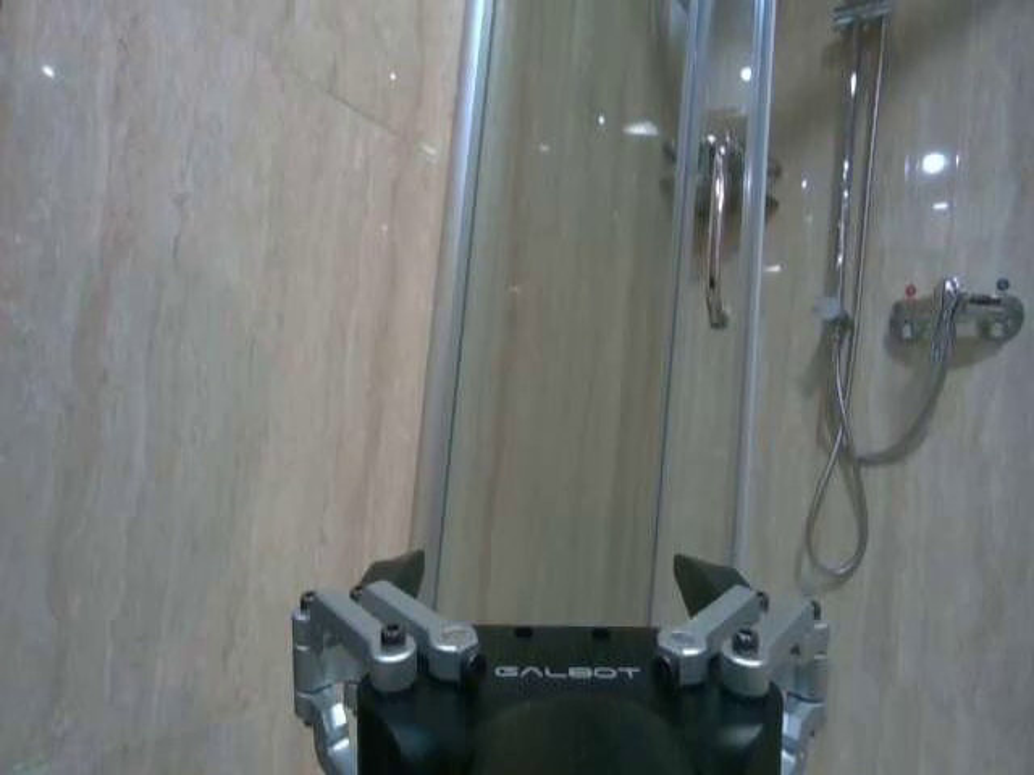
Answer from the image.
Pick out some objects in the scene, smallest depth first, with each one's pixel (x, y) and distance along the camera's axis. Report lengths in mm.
1. glass shower door: [703, 506]; 539 mm
2. chrome door handle: [718, 315]; 553 mm
3. glass shower door: [613, 131]; 646 mm
4. silver shower hose: [845, 335]; 1153 mm
5. chrome shower rail: [844, 325]; 1155 mm

